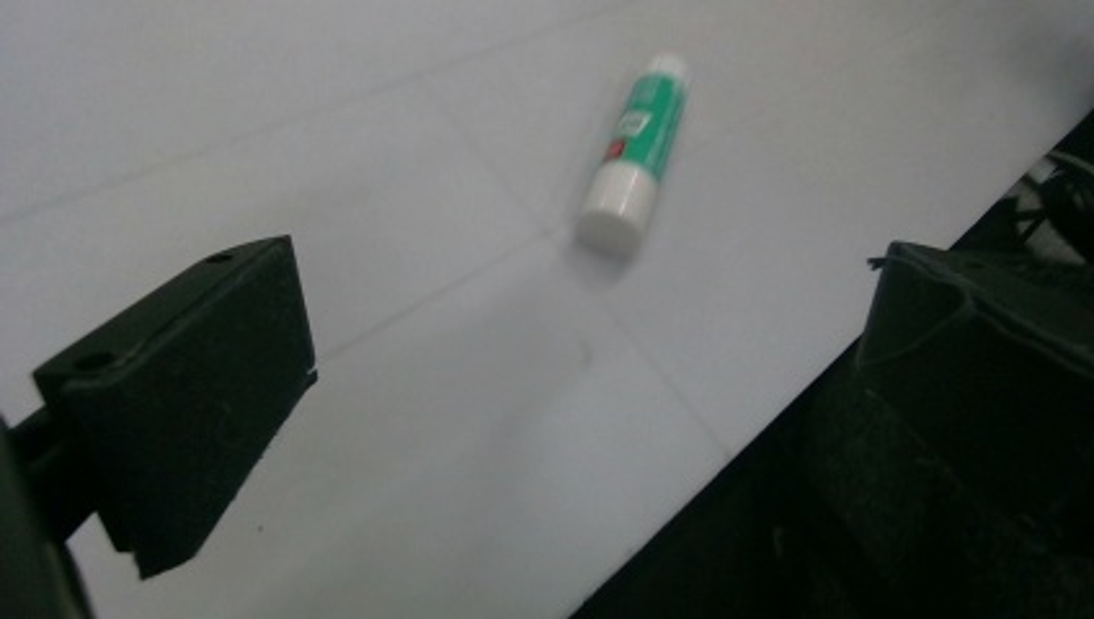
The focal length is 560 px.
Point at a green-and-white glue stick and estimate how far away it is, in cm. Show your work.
Position in the image: (612, 223)
Opposite edges: (612, 143), (665, 165)
Span in the image = √((665 - 612)² + (165 - 143)²) = 57 px
Physical span ≈ 2.2 cm
Distance from the camera = focal length × physical span / span in the image = 560 × 2.2 / 57 = 21.6 cm
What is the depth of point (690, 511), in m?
0.199
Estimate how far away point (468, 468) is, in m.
0.174
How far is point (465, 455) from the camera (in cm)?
17.6
